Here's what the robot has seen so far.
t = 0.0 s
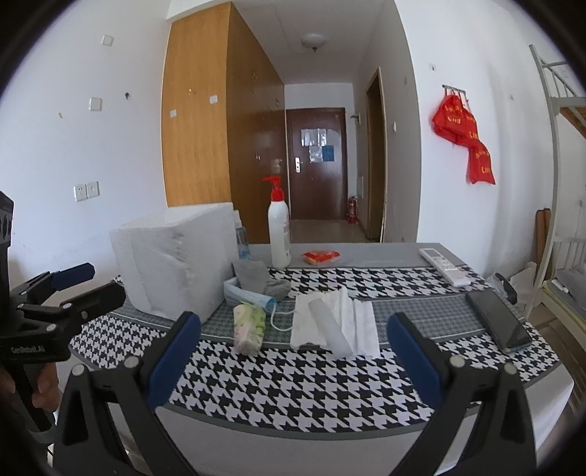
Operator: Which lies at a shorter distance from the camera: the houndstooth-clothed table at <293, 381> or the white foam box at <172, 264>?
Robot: the houndstooth-clothed table
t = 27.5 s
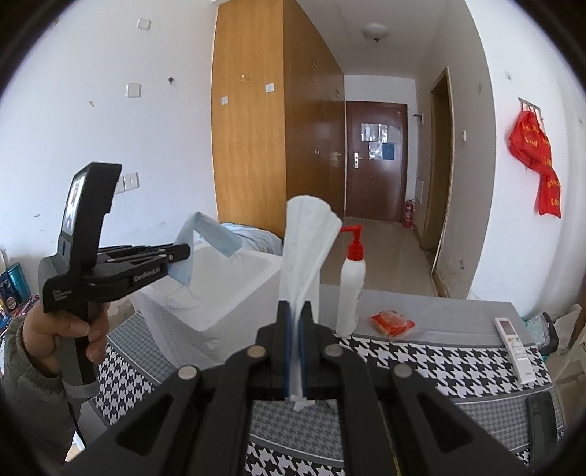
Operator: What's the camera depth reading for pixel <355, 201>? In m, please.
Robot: about 3.699m
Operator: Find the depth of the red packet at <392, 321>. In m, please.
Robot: about 0.375m
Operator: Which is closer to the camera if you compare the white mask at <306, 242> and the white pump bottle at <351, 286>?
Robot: the white mask
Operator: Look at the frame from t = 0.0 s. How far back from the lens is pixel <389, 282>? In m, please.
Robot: about 0.414m
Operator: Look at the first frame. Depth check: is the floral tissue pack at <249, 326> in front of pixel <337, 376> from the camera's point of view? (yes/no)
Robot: no
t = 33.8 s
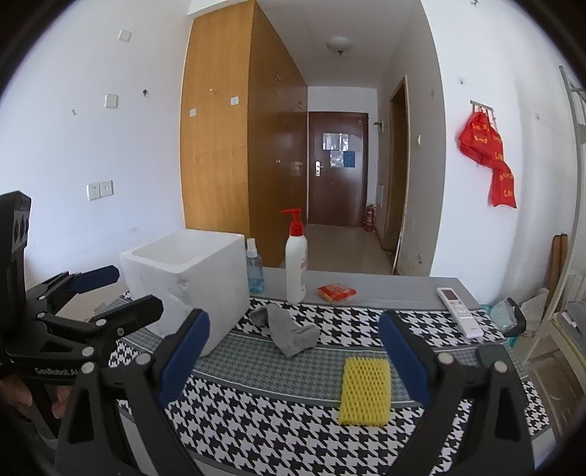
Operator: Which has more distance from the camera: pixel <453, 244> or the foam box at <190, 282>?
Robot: pixel <453, 244>
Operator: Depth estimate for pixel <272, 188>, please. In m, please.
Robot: about 1.997m
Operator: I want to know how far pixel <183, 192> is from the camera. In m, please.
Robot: about 1.588m
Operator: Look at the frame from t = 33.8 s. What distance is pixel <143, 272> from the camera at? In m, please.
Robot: about 0.289m
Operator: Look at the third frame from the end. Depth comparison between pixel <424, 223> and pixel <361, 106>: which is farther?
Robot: pixel <361, 106>
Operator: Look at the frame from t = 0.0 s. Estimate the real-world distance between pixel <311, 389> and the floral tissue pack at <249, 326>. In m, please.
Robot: about 0.112m
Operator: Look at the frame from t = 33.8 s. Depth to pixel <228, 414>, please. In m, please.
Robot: about 0.225m
